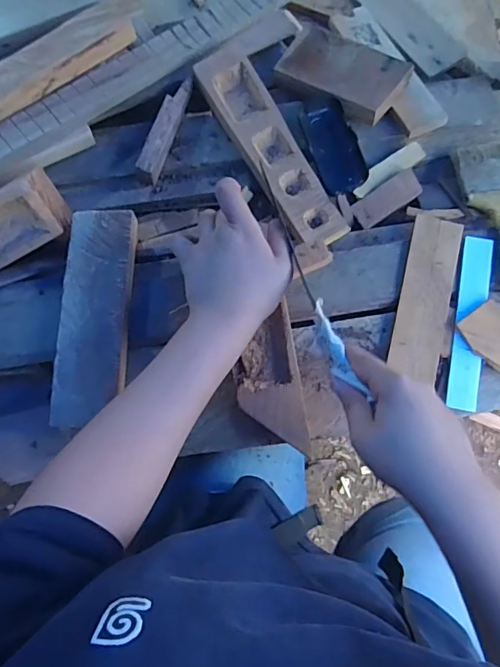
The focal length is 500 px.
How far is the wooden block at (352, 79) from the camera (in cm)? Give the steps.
Edges: (285, 51), (399, 97)
True size ~ 14.1 cm
Size in the image = sqrt((399 - 285)**2 + (97 - 51)**2) = 123 px
Depth = focal length * true size / size in the image = 500 * 14.1 / 123 = 57.3 cm
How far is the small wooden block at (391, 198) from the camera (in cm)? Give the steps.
Edges: (357, 219), (417, 179)
True size ~ 8.2 cm
Size in the image = sqrt((417 - 357)**2 + (219 - 179)**2) = 72 px
Depth = focal length * true size / size in the image = 500 * 8.2 / 72 = 56.9 cm
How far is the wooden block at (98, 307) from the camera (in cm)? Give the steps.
Edges: (99, 211), (80, 428)
True size ~ 22.0 cm
Size in the image = sqrt((99 - 80)**2 + (428 - 211)**2) = 218 px
Depth = focal length * true size / size in the image = 500 * 22.0 / 218 = 50.5 cm
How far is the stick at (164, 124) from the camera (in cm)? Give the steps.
Edges: (190, 76), (147, 178)
True size ~ 12.5 cm
Size in the image = sqrt((190 - 147)**2 + (178 - 76)**2) = 111 px
Depth = focal length * true size / size in the image = 500 * 12.5 / 111 = 56.3 cm
